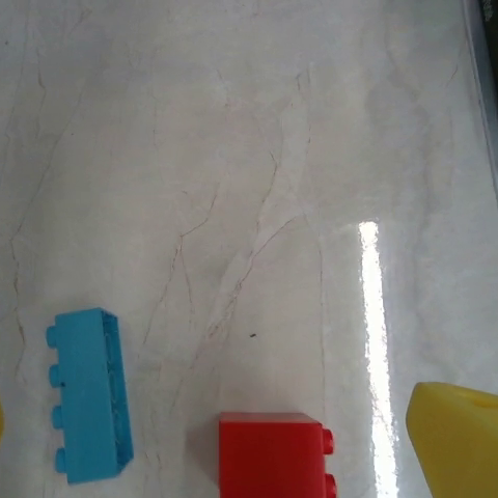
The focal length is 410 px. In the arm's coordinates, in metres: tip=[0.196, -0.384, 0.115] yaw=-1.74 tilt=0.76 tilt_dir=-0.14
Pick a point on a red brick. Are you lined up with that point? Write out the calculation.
Red brick: pixel (273, 454)
Where the gripper would land if lowered straight down: (211, 391)
Error right in the picture ~ 0.023 m
Error up in the picture ~ -0.021 m
Picture right, in the arm's axes = (cos(yaw), sin(yaw)) = (cos(-1.74), sin(-1.74)) = (-0.168, -0.986)
Picture up, in the arm's axes = (-sin(yaw), cos(yaw)) = (0.986, -0.168)
Move = error right * picture right + error up * picture up = 0.023 * (-0.168, -0.986) + (-0.021) * (0.986, -0.168) = (-0.025, -0.019) m
Target = tip + move = (0.196, -0.384) + (-0.025, -0.019) = (0.171, -0.403) m
Length of the move = sqrt((-0.025)**2 + (-0.019)**2) = 0.031 m
Lined up (within 0.02 m)? 0.031 >= 0.02, so no
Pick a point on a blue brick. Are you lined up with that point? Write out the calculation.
Blue brick: pixel (91, 394)
Where the gripper would land if lowered straight down: (211, 391)
Error right in the picture ~ -0.046 m
Error up in the picture ~ 0.000 m
Picture right, in the arm's axes = (cos(yaw), sin(yaw)) = (cos(-1.74), sin(-1.74)) = (-0.168, -0.986)
Picture up, in the arm's axes = (-sin(yaw), cos(yaw)) = (0.986, -0.168)
Move = error right * picture right + error up * picture up = -0.046 * (-0.168, -0.986) + 0.000 * (0.986, -0.168) = (0.008, 0.045) m
Target = tip + move = (0.196, -0.384) + (0.008, 0.045) = (0.204, -0.339) m
Length of the move = sqrt(0.008**2 + 0.045**2) = 0.046 m
Lined up (within 0.02 m)? 0.046 >= 0.02, so no
